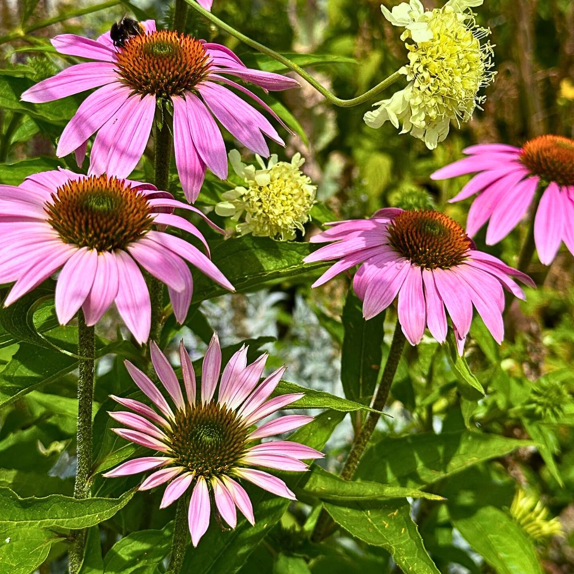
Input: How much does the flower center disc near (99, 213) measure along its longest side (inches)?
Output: around 1.3 inches
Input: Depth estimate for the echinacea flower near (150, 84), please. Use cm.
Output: Roughly 36.8 centimeters from the viewpoint.
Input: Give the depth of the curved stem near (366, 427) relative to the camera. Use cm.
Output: Around 41.7 centimeters.
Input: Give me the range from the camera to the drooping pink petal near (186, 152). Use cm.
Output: 35.4 centimeters or so.
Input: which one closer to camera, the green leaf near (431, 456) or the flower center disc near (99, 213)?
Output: The flower center disc is in front.
